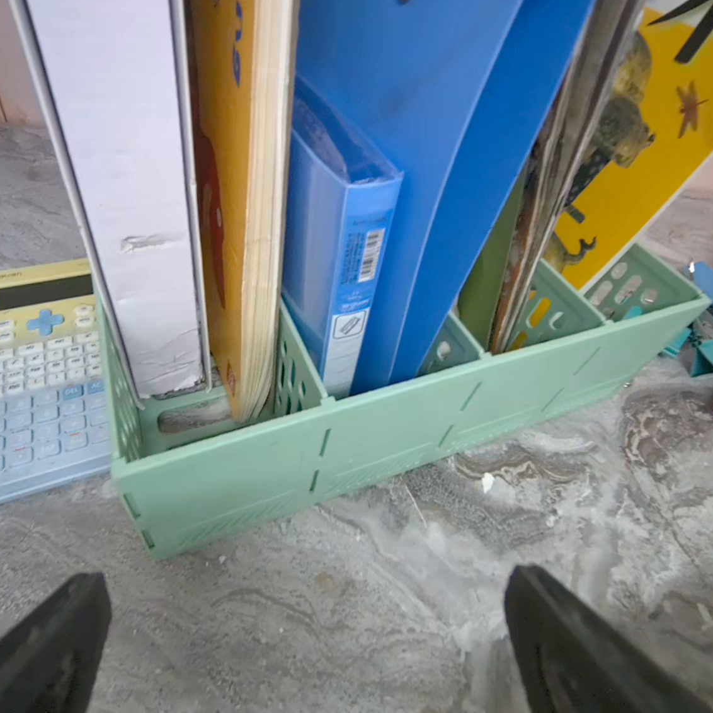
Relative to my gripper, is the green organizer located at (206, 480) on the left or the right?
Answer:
Left.
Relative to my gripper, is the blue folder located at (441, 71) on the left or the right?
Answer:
Right.
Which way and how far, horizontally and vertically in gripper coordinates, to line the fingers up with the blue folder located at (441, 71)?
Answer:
Right: 3.6 centimeters / up: 9.8 centimeters.
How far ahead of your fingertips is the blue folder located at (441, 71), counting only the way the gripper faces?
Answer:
7.0 centimeters.
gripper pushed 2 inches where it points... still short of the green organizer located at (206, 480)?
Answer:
Yes.
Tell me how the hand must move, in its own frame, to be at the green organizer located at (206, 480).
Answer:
Left: 3.9 centimeters / down: 3.2 centimeters / forward: 6.3 centimeters.
